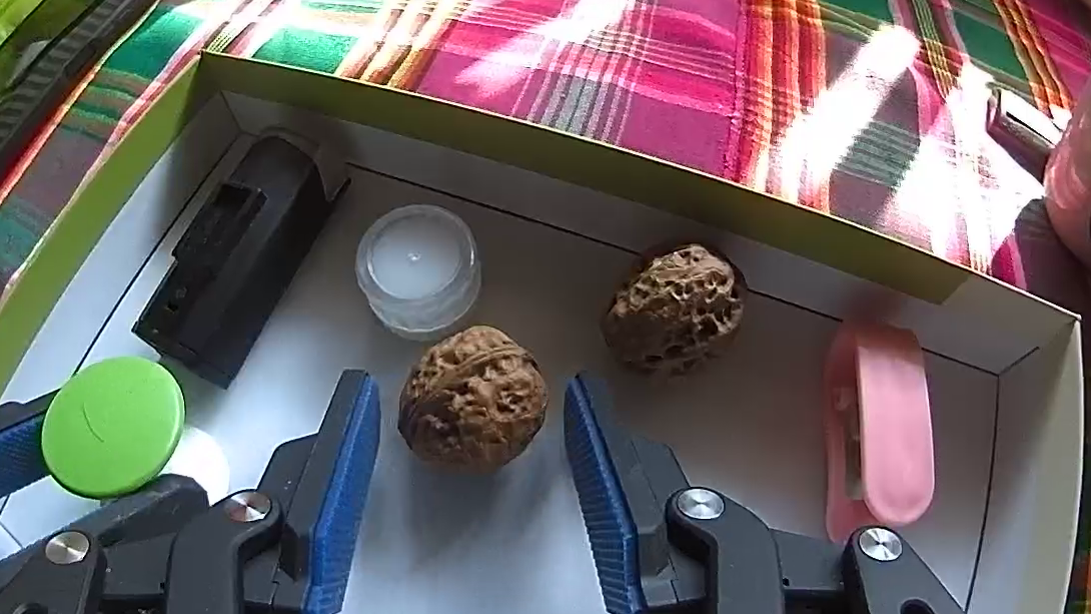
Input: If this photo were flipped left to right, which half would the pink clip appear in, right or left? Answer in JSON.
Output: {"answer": "left"}
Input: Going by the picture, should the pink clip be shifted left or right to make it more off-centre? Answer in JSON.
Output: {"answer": "right"}
